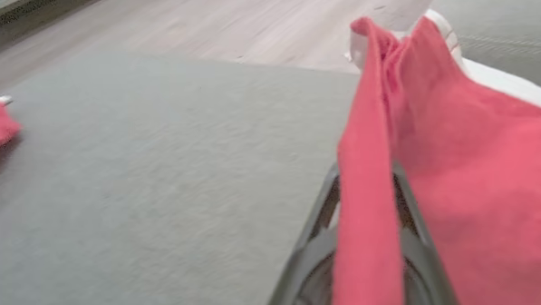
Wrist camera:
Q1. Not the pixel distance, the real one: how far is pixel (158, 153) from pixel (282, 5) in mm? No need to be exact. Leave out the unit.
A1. 1316

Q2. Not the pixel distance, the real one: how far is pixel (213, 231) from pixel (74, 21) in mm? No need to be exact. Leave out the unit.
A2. 1987

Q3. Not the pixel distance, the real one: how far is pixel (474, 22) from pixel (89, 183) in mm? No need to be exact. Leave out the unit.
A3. 376

